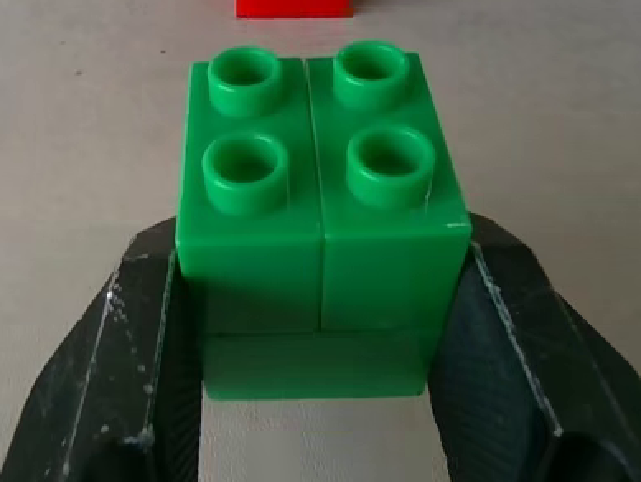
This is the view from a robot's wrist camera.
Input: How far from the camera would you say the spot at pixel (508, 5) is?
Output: I'd say 18.8 centimetres.
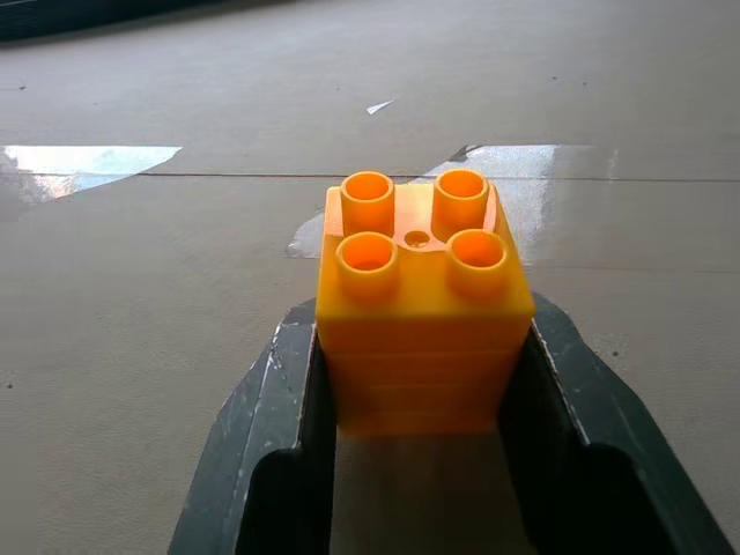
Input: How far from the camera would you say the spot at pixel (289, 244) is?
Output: I'd say 14.8 centimetres.
